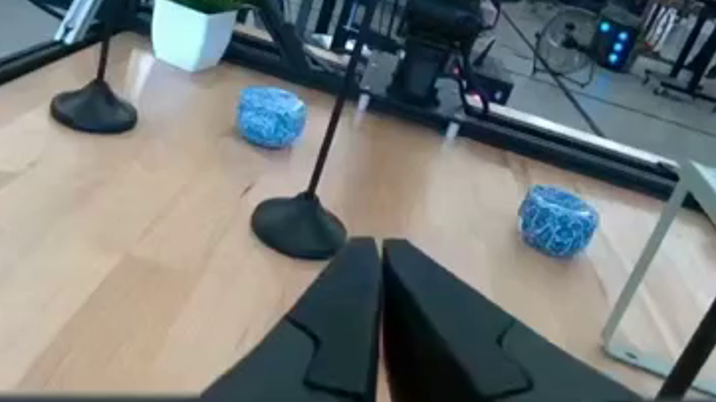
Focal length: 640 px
[INFO] the spot at (453,288) distance from lens: 8.6 centimetres
[INFO] the spot at (691,357) camera depth: 17.9 centimetres
[INFO] range to the spot at (64,393): 27.7 centimetres
[INFO] point-to-point distance the spot at (453,288)–the spot at (199,90): 58.9 centimetres
[INFO] the spot at (538,264) observed depth: 52.5 centimetres
[INFO] the spot at (693,107) distance to camera: 520.9 centimetres
